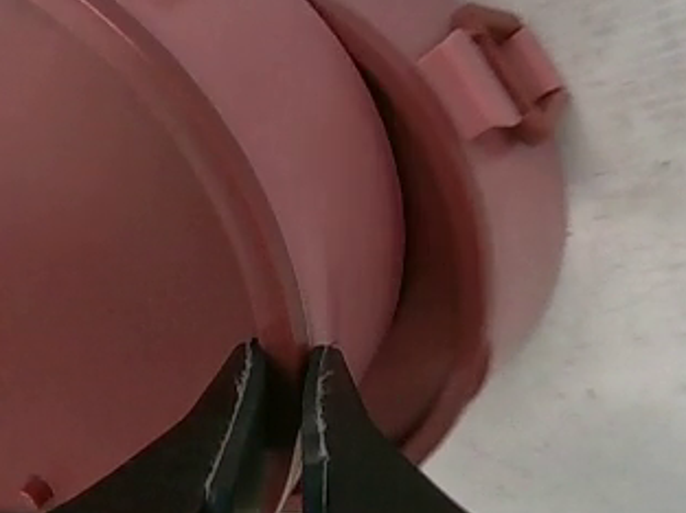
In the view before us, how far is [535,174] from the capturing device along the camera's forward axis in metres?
0.22

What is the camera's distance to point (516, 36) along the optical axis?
22.5 centimetres

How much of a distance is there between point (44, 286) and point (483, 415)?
163mm

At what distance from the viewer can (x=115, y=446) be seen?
16.6cm

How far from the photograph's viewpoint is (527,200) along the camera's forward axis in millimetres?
213

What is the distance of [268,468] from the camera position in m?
0.14

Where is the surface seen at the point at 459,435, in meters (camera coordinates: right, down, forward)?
(0.038, 0.059, 0.283)

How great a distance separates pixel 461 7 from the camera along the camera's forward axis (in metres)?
0.23

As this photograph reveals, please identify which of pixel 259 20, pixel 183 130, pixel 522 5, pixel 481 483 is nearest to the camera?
pixel 183 130

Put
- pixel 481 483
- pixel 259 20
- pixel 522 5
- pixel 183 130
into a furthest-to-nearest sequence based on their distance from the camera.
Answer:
1. pixel 481 483
2. pixel 522 5
3. pixel 259 20
4. pixel 183 130

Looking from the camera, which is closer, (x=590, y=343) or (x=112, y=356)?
(x=112, y=356)

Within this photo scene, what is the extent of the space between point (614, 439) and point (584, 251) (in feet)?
0.19

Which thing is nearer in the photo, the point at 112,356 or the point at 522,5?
the point at 112,356

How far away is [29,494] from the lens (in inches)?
6.97

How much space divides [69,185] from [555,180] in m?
0.14

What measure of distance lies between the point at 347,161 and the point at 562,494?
0.16m

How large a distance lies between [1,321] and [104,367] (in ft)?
0.08

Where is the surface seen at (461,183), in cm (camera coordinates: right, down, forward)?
(2.5, -1.6, 18.4)

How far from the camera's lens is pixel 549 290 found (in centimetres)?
24.8

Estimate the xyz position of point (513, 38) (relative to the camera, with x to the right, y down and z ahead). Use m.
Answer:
(0.044, -0.056, 0.224)

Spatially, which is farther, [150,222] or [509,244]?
[509,244]

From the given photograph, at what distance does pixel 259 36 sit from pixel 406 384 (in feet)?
0.30

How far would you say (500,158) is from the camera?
199 mm
